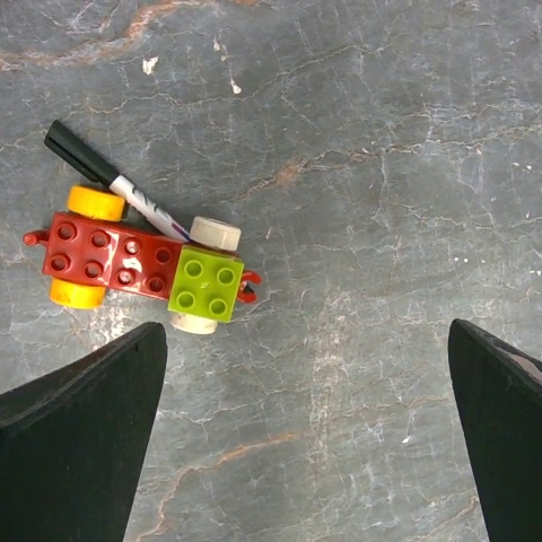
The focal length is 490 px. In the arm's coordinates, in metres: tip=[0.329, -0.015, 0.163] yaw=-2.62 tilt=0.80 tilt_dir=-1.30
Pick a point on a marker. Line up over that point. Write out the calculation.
Marker: at (62, 141)
Spot straight below the gripper: (251, 280)
Offset right in the picture ≈ -0.096 m
Offset up in the picture ≈ 0.076 m
Picture right, in the arm's axes = (cos(yaw), sin(yaw)) = (cos(-2.62), sin(-2.62)) = (-0.867, -0.498)
Picture up, in the arm's axes = (-sin(yaw), cos(yaw)) = (0.498, -0.867)
Move = offset right × picture right + offset up × picture up = -0.096 × (-0.867, -0.498) + 0.076 × (0.498, -0.867) = (0.121, -0.018) m
New position = tip + move = (0.329, -0.015) + (0.121, -0.018) = (0.450, -0.033) m
Distance to move = √(0.121² + (-0.018)²) = 0.122 m
Lined up already (within 0.02 m)? 0.122 ≥ 0.02, so no
